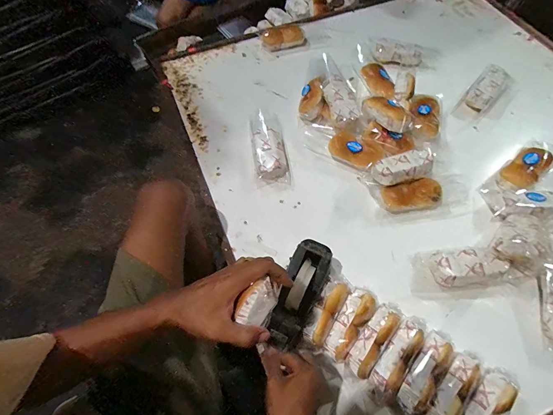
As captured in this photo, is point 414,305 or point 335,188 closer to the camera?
point 414,305

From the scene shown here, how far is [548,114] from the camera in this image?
807mm

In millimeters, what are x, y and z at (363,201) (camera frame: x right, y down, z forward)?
(207, -13, 686)

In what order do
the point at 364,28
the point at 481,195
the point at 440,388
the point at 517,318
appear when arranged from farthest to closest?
the point at 364,28 > the point at 481,195 > the point at 517,318 > the point at 440,388

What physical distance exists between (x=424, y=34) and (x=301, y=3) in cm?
43.7

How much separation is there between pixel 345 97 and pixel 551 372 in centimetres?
69.4

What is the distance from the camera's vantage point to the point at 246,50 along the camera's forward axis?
3.066 feet

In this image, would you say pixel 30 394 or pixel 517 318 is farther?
pixel 517 318

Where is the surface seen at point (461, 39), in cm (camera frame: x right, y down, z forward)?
(58.2, -52.7, 90.8)

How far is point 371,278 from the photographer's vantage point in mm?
630

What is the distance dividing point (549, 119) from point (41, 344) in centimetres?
119.1

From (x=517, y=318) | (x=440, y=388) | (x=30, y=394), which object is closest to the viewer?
(x=30, y=394)

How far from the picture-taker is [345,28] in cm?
94.5

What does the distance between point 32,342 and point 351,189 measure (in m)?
0.62

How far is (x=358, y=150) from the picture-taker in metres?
0.71

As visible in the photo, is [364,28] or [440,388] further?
[364,28]

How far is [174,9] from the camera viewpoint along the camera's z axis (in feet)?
3.71

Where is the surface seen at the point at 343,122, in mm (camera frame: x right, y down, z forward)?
(166, -211, 718)

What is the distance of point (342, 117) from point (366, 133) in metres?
0.08

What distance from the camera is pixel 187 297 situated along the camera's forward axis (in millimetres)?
336

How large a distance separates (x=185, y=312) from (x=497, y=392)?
516 millimetres

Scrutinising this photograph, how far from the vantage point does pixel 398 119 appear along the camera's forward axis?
0.67m

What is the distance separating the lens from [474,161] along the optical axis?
0.73 metres
